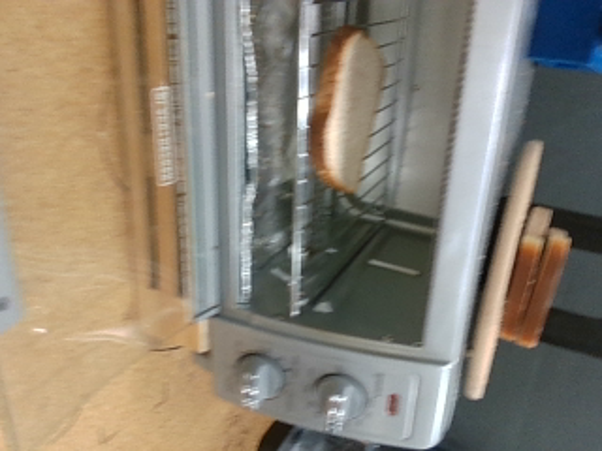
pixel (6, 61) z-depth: 30.7 cm
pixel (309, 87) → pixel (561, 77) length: 36.9 cm
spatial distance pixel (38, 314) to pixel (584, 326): 41.9 cm
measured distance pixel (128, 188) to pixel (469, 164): 23.2 cm
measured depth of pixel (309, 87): 35.5 cm
